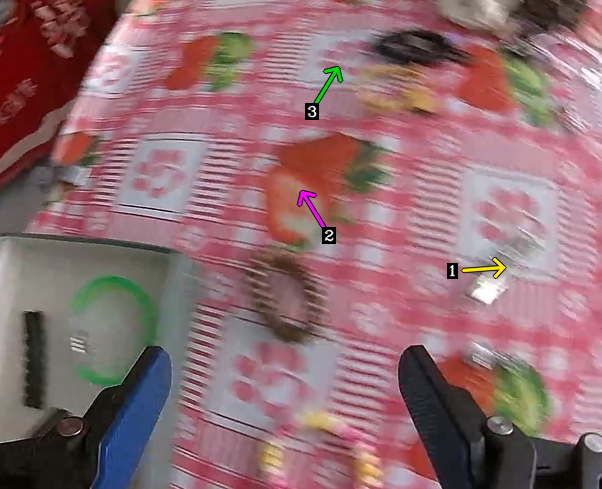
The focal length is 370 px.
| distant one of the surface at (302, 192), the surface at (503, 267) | The surface at (302, 192). |
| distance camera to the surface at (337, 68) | 267 mm. |
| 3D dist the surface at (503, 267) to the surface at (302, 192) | 135 mm. |
